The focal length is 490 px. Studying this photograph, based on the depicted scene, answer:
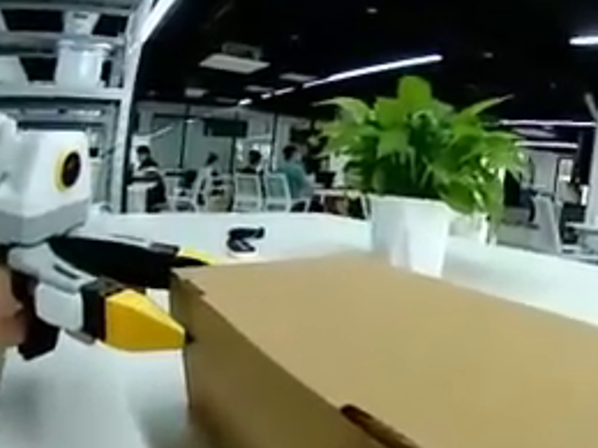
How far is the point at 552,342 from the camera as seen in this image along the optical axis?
160mm

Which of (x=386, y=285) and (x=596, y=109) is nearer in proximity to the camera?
(x=386, y=285)

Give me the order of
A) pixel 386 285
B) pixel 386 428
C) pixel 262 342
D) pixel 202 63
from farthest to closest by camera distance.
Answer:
pixel 202 63
pixel 386 285
pixel 262 342
pixel 386 428

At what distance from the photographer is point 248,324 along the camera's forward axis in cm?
19.2

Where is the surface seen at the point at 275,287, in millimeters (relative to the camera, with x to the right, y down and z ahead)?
(-12, 32, 249)

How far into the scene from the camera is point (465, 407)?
4.55 inches

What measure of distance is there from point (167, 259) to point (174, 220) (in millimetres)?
1143

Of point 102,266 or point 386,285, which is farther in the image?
point 102,266

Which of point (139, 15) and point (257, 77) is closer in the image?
point (139, 15)

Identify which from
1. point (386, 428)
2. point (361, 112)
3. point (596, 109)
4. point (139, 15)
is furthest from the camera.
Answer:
point (596, 109)

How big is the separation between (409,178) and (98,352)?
1.846 feet

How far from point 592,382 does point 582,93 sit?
5656mm

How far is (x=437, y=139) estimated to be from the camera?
2.521ft

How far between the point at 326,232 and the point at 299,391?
3.897 ft

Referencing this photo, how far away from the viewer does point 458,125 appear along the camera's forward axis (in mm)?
775

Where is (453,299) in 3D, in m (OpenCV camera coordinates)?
(0.076, 0.037, 0.229)

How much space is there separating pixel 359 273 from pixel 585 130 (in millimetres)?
5463

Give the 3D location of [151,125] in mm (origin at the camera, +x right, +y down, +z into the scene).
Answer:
(-1986, -1235, 6005)

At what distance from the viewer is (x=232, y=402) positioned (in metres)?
0.204

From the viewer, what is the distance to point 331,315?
0.665 feet

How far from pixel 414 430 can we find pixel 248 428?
10.2 cm

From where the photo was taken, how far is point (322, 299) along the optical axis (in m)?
0.228

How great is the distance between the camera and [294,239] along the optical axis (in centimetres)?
115.9
